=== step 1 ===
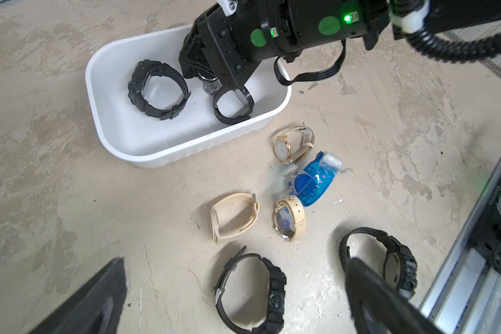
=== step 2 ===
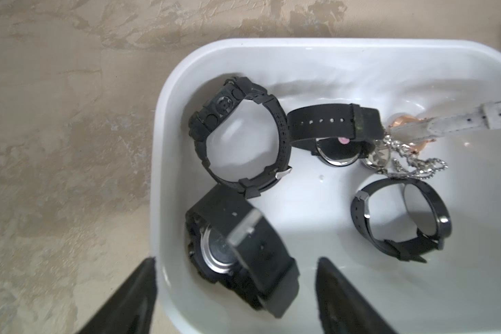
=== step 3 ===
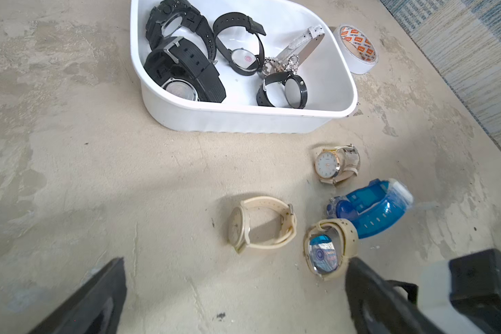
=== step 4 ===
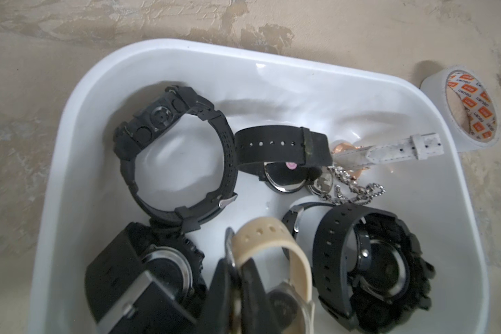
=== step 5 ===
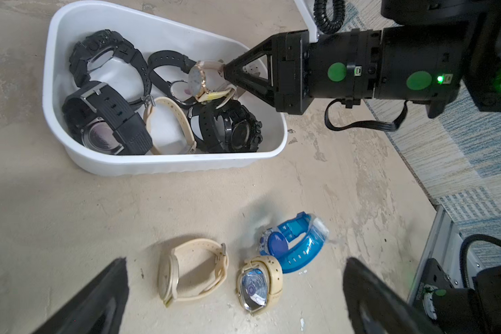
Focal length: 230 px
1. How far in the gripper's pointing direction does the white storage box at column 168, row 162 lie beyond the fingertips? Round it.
0.10 m
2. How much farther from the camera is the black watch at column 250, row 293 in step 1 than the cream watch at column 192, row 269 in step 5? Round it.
0.04 m
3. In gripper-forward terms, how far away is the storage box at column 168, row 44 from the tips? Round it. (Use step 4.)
0.06 m
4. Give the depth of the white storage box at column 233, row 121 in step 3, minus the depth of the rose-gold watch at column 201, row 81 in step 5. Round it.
-0.04 m
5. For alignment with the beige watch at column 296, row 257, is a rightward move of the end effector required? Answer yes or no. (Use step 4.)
yes
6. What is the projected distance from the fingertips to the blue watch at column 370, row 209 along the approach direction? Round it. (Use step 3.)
0.10 m
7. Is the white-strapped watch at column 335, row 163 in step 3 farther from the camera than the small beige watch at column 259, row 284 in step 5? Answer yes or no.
yes
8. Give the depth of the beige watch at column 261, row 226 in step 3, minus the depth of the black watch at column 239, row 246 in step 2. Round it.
0.11 m
